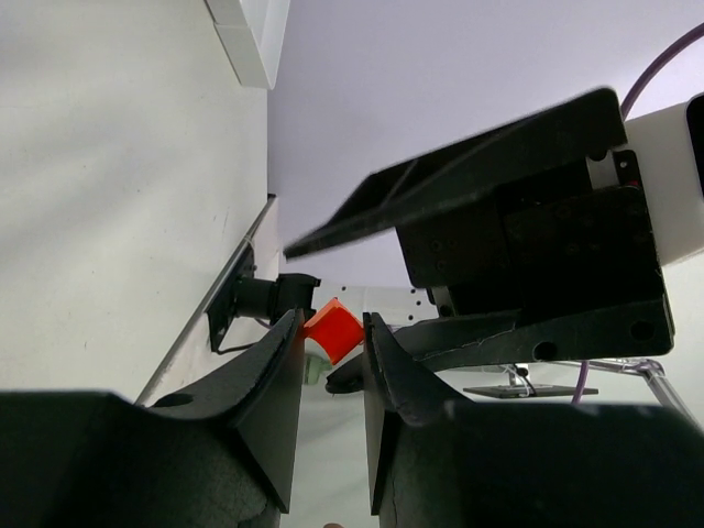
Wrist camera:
the small orange-red lego @ (x=333, y=329) camera distance: 15.0 cm.
the surface at (x=537, y=226) camera distance: 16.9 cm.
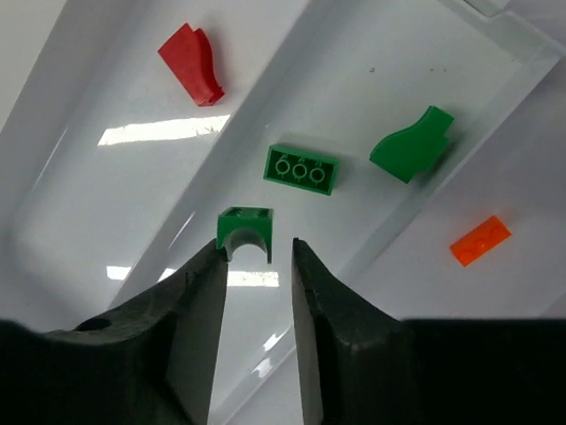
the red brick @ (x=192, y=64) camera distance: 18.3 cm.
the green arch @ (x=244, y=227) camera distance: 15.0 cm.
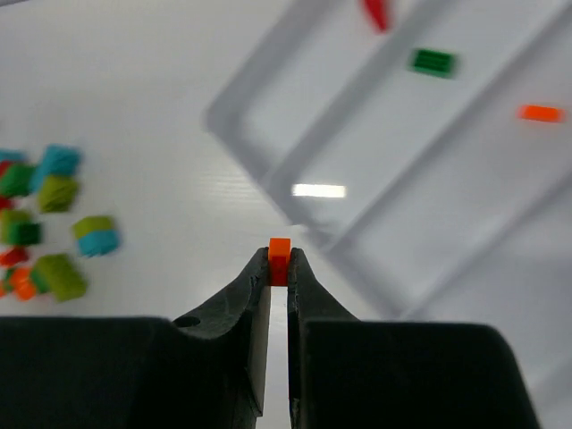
the red lego @ (x=378, y=13) camera distance: 29.2 cm.
the surface at (x=57, y=315) camera distance: 47.3 cm.
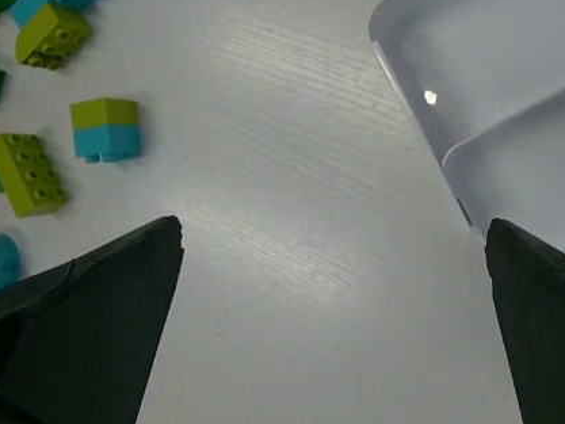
the tray @ (x=543, y=31) camera distance: 27.7 cm.
the surface at (x=69, y=167) camera distance: 43.5 cm.
